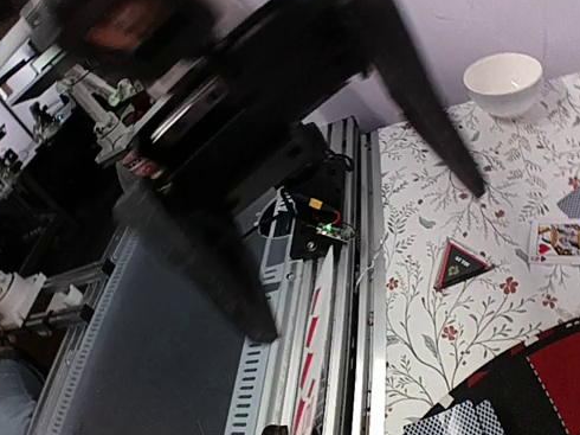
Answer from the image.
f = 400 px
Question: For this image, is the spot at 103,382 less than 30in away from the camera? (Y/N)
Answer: Y

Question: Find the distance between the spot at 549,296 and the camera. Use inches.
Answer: around 12.8in

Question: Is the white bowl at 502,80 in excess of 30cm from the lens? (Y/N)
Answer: Y

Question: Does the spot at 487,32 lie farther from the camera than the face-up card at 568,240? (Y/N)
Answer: Y

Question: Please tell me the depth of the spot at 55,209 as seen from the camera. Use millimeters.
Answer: around 3075mm

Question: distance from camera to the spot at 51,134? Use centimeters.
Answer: around 320.9cm

